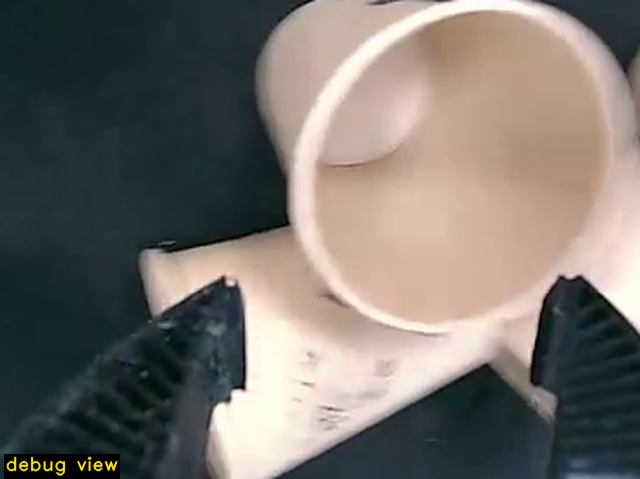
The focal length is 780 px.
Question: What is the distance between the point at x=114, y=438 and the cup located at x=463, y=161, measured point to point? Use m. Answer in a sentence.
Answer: The cup located at x=463, y=161 lies at a distance from the point at x=114, y=438 of about 0.150 m.

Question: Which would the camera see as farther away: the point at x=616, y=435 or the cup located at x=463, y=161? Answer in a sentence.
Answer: Between the point at x=616, y=435 and the cup located at x=463, y=161, the one lying at greater depth is the cup located at x=463, y=161.

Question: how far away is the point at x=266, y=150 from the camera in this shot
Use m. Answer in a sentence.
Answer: From the lens, the point at x=266, y=150 is about 0.241 m away.

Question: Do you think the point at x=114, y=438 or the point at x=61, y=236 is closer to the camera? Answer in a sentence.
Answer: Looking at the point at x=114, y=438 and the point at x=61, y=236, the camera sits closer to the point at x=114, y=438.

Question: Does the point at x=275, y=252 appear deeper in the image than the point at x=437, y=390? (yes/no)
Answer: no

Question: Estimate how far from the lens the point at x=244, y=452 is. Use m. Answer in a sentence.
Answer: In camera coordinates, the point at x=244, y=452 has a depth of 0.195 m.

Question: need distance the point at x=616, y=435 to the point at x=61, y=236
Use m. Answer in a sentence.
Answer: The distance separating the point at x=616, y=435 and the point at x=61, y=236 is roughly 0.179 m.

